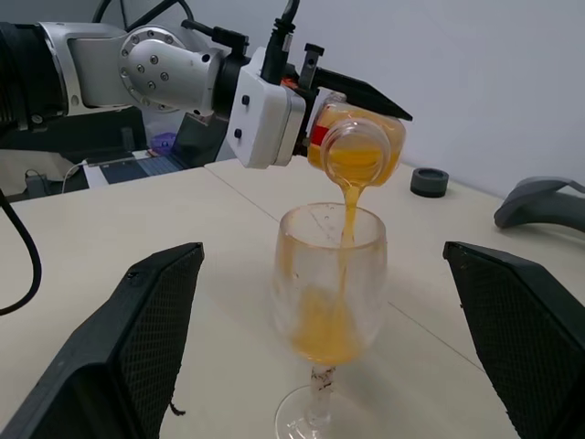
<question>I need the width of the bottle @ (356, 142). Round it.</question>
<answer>Approximately 5 cm</answer>
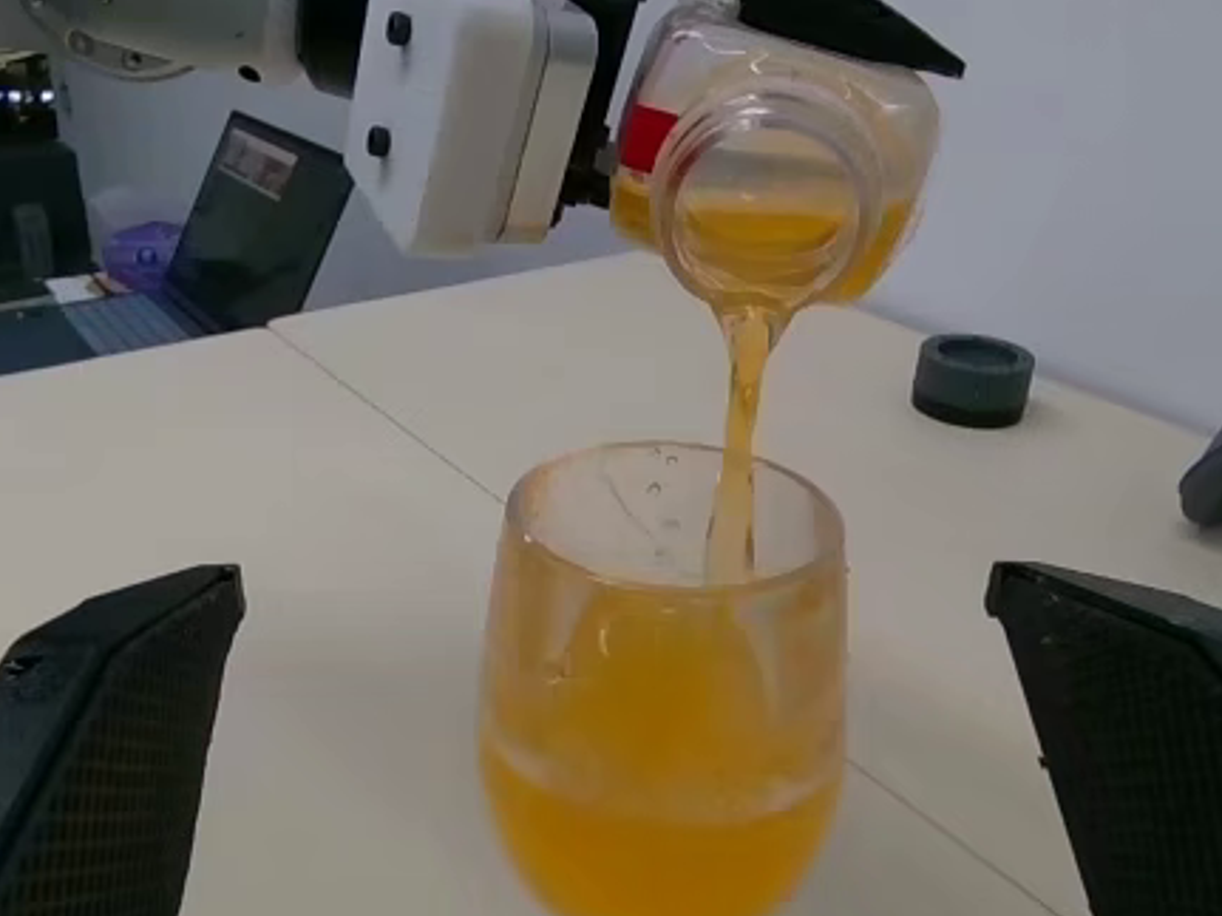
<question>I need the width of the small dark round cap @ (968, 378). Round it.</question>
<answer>Approximately 6 cm</answer>
